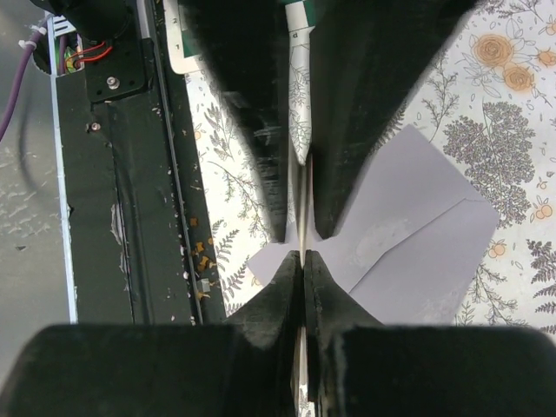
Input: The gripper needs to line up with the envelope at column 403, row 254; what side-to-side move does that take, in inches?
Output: Right: 4 inches.
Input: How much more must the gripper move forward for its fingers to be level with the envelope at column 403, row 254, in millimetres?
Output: 119 millimetres.
